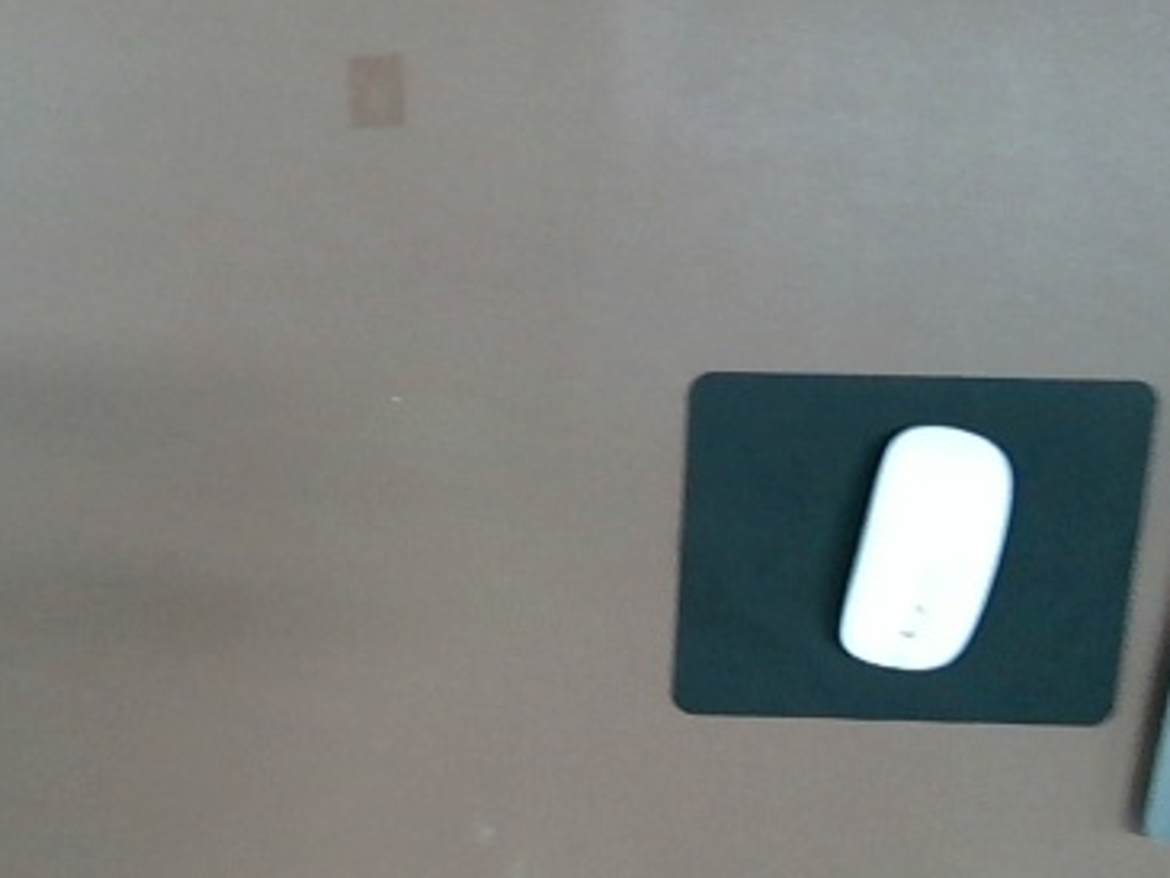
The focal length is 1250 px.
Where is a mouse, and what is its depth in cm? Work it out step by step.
Pixel: (931, 539)
Opposite edges: (900, 668), (959, 432)
Apparent size = sqrt((959 - 900)**2 + (668 - 432)**2) = 243 px
True size ~ 11.1 cm
Depth = focal length * true size / apparent size = 1250 * 11.1 / 243 = 57.1 cm
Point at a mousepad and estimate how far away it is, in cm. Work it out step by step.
Pixel: (783, 450)
Opposite edges: (680, 542), (1132, 554)
Apparent size = sqrt((1132 - 680)**2 + (554 - 542)**2) = 452 px
True size ~ 20.5 cm
Depth = focal length * true size / apparent size = 1250 * 20.5 / 452 = 56.7 cm
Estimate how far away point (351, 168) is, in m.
0.541
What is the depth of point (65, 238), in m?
0.556
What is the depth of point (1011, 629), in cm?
57.5
